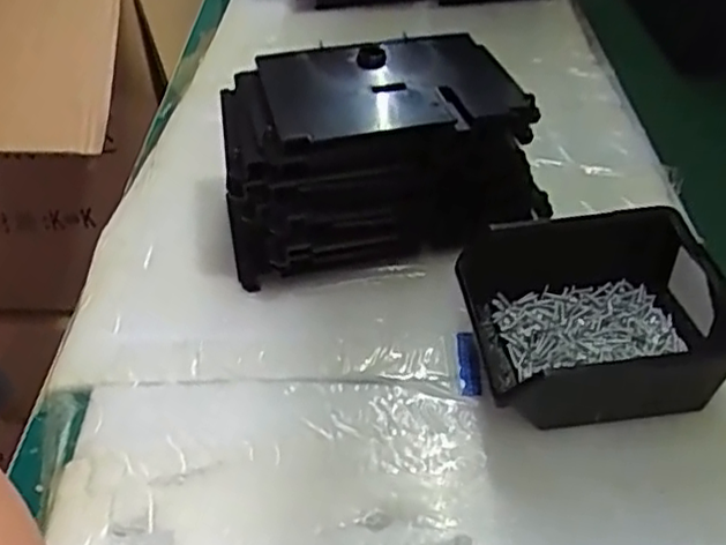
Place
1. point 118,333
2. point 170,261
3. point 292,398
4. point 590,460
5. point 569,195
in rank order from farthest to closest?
point 569,195
point 170,261
point 118,333
point 292,398
point 590,460

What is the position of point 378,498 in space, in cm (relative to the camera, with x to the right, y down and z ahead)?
(0.8, 11.7, 40.1)

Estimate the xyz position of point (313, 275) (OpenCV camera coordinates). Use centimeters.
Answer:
(-3.3, 0.2, 52.1)

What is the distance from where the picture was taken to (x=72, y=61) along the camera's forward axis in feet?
2.225

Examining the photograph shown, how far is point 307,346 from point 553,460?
6.44 inches

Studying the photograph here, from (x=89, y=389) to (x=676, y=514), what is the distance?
0.337 m

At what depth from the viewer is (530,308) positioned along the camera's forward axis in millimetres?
469

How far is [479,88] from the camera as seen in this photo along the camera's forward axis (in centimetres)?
54.7

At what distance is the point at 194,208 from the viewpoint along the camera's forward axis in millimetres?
613

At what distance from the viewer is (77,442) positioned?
1.470ft

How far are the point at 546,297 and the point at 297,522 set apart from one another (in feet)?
0.667

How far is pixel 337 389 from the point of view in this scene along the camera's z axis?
0.458 m

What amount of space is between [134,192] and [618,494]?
17.14 inches

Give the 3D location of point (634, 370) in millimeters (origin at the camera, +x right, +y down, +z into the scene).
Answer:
(131, 47, 377)

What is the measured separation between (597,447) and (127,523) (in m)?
0.251

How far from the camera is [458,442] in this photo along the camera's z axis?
42.1 cm

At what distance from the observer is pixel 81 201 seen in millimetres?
869

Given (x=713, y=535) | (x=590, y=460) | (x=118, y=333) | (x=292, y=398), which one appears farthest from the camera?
(x=118, y=333)

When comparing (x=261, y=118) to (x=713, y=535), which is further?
(x=261, y=118)

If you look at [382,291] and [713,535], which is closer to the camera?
[713,535]

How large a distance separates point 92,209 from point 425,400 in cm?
56.7

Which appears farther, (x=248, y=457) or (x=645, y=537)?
(x=248, y=457)

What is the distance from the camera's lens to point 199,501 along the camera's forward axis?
407 millimetres
